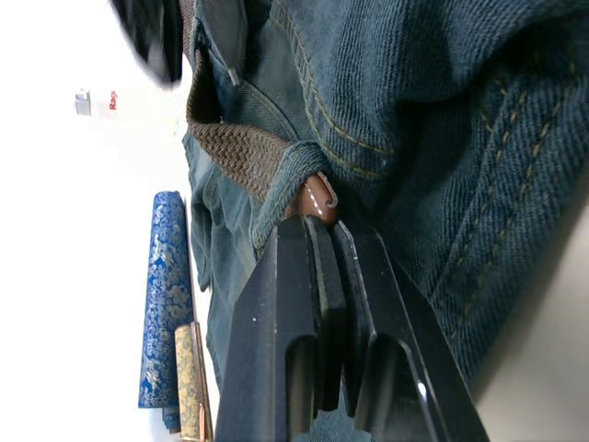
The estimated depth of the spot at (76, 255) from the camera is 66 cm.
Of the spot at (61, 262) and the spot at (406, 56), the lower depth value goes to the spot at (406, 56).
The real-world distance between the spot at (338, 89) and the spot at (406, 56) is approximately 2 cm.
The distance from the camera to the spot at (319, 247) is 7 cm.
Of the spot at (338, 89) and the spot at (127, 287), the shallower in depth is the spot at (338, 89).
